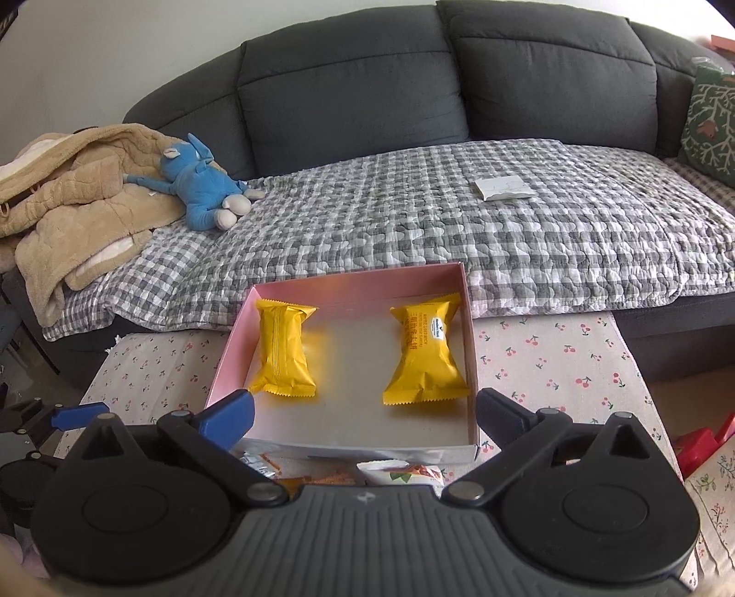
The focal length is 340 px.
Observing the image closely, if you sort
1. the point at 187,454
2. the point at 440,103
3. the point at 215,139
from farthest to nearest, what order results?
the point at 215,139 → the point at 440,103 → the point at 187,454

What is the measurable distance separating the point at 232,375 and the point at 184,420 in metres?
0.279

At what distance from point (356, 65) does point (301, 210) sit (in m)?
0.442

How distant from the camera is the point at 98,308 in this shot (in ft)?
1.815

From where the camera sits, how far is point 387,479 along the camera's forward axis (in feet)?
0.718

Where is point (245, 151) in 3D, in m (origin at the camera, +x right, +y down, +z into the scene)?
(-0.322, -0.439, 0.823)

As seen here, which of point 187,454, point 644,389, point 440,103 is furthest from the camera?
point 440,103

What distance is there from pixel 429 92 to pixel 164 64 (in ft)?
3.200

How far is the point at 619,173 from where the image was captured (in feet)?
1.615

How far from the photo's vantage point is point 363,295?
0.398 meters

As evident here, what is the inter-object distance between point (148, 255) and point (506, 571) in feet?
2.384

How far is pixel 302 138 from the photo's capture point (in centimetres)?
76.2

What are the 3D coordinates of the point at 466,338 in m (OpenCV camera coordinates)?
(0.093, 0.024, 0.302)

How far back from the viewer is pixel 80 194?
621 mm

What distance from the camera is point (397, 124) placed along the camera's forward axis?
0.722 m

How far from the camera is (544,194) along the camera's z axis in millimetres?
429

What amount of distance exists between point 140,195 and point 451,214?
0.774 m

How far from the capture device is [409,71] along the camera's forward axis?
67.6 centimetres

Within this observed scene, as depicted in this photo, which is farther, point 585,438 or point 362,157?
point 362,157

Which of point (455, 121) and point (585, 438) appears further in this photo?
point (455, 121)

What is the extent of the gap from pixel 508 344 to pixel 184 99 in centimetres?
109.0

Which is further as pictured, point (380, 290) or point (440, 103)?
point (440, 103)

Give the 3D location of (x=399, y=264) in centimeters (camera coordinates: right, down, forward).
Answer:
(4.2, -5.7, 40.3)
